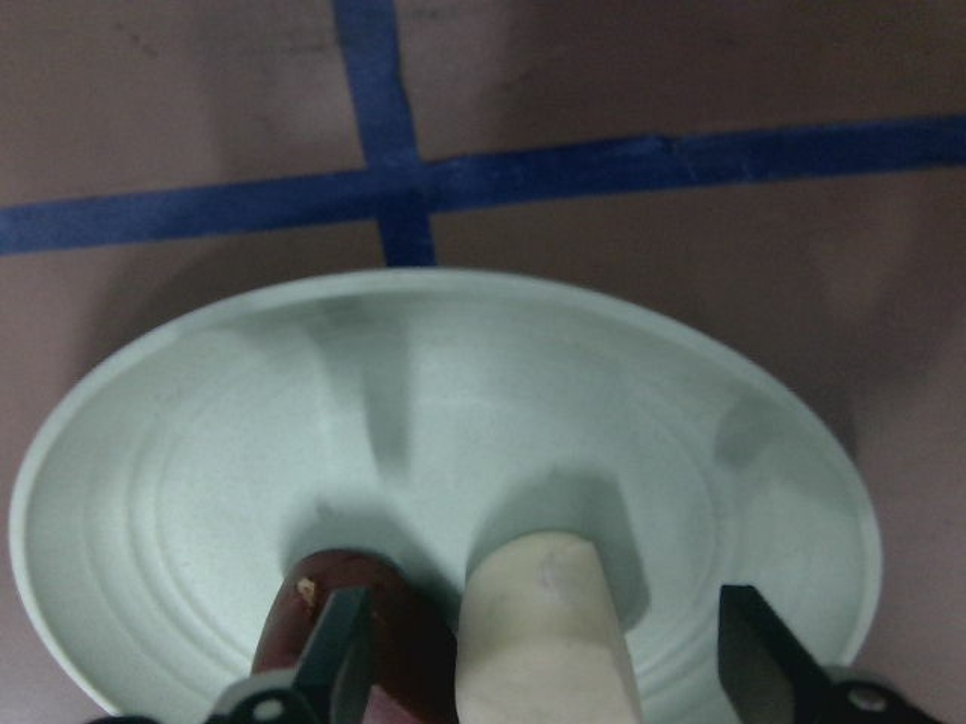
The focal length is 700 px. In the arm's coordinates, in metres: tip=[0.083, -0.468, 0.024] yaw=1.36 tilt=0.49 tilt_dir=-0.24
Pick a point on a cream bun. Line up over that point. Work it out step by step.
Cream bun: pixel (538, 604)
Where the gripper would land: (541, 614)
Gap right in the image ≈ -0.001 m
Gap up in the image ≈ 0.005 m
Image right, in the arm's axes = (cos(yaw), sin(yaw)) = (cos(1.36), sin(1.36)) = (0.209, 0.978)
Image up, in the arm's axes = (-sin(yaw), cos(yaw)) = (-0.978, 0.209)
Move = gap right × image right + gap up × image up = -0.001 × (0.209, 0.978) + 0.005 × (-0.978, 0.209) = (-0.005, 0.000) m
Goal = tip + move = (0.083, -0.468) + (-0.005, 0.000) = (0.078, -0.468) m
Length of the move = √((-0.005)² + 0.000²) = 0.005 m
Lined up to begin with (within 0.02 m)? 0.005 < 0.02, so yes
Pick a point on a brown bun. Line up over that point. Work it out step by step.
Brown bun: pixel (399, 632)
Where the gripper would land: (541, 614)
Gap right in the image ≈ -0.034 m
Gap up in the image ≈ -0.012 m
Image right, in the arm's axes = (cos(yaw), sin(yaw)) = (cos(1.36), sin(1.36)) = (0.209, 0.978)
Image up, in the arm's axes = (-sin(yaw), cos(yaw)) = (-0.978, 0.209)
Move = gap right × image right + gap up × image up = -0.034 × (0.209, 0.978) + (-0.012) × (-0.978, 0.209) = (0.005, -0.036) m
Goal = tip + move = (0.083, -0.468) + (0.005, -0.036) = (0.088, -0.504) m
Length of the move = √(0.005² + (-0.036)²) = 0.036 m
Lined up to begin with (within 0.02 m)? 0.036 ≥ 0.02, so no
